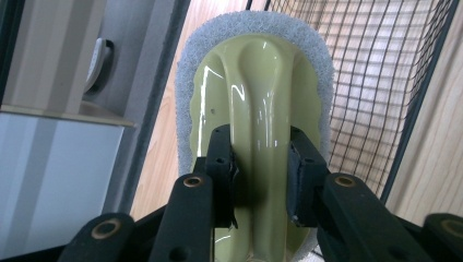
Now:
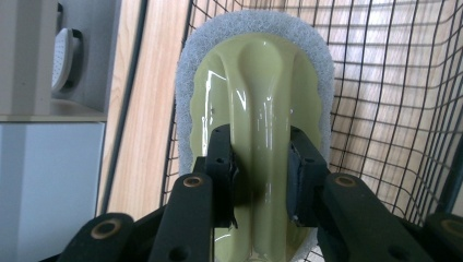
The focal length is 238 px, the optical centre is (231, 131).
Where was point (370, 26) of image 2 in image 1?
[369, 74]
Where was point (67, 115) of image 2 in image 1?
[92, 116]
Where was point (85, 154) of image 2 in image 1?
[103, 154]
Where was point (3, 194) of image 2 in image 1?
[27, 182]
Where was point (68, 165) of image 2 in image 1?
[86, 162]
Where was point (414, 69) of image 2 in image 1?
[396, 105]
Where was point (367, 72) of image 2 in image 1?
[365, 104]
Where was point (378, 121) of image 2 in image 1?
[370, 138]
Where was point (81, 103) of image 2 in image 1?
[103, 106]
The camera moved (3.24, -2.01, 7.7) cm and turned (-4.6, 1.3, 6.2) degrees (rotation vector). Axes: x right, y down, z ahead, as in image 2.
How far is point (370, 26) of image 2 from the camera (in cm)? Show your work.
Match in image 1: (369, 74)
Lens distortion: small
With the camera's turn undone = (369, 74) rotated by (4.6, -1.3, -6.2) degrees = (357, 40)
Disparity in y = 40 - 26 = 14 px
Pixels from centre = 40 - 131 = -91 px
Depth = (focal length * move down - pixels from centre * move ahead) / disparity = (238 * (-2.01) - (-91) * 7.7) / 14 = (-478.38 - (-700.7)) / 14 = 222.32 / 14 = 15.9 cm
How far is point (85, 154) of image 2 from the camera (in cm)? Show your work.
Match in image 1: (103, 154)
Lens distortion: small
With the camera's turn undone = (103, 154) rotated by (4.6, -1.3, -6.2) degrees = (99, 149)
Disparity in x = 99 - 85 = 14 px
Pixels from centre = 99 - 231 = -132 px
Depth = (focal length * move right - pixels from centre * move ahead) / disparity = (238 * 3.24 - (-132) * 7.7) / 14 = (771.12 - (-1016.4)) / 14 = 1787.52 / 14 = 127.7 cm
